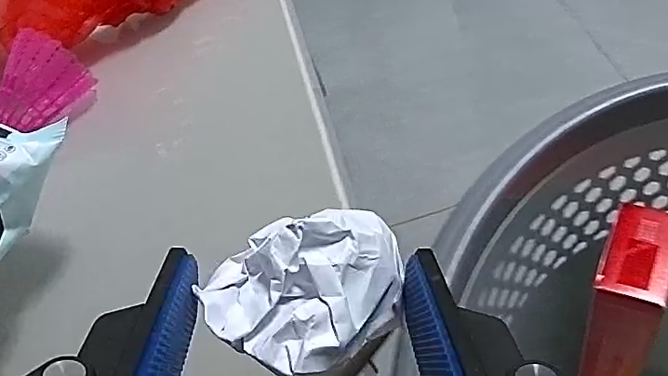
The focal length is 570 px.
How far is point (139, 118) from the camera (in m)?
0.276
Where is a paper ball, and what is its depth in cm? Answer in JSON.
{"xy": [304, 288], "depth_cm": 10.9}
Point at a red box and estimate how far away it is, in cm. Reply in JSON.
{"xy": [633, 302], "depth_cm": 20.5}
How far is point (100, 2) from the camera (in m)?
0.318
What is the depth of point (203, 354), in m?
0.176
